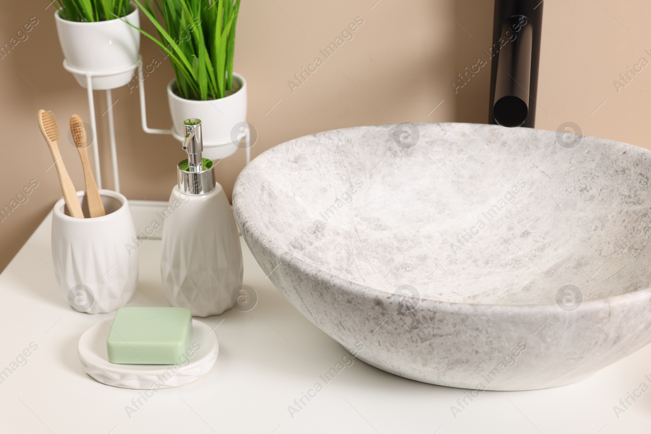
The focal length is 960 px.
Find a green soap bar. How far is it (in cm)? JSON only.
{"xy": [149, 336], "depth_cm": 79.3}
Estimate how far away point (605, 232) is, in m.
0.859
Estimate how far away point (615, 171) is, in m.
0.866
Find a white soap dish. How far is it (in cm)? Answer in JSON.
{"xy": [148, 372], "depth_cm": 78.3}
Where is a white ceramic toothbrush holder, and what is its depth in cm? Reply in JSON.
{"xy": [95, 255], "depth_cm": 86.3}
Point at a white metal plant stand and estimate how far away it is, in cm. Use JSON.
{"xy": [111, 117], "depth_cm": 101.3}
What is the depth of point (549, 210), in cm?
89.5
